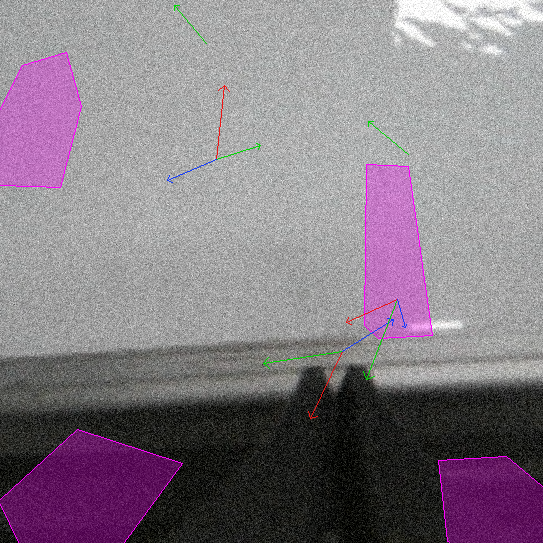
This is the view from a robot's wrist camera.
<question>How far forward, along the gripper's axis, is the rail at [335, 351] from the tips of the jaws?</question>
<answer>6.7 centimetres.</answer>
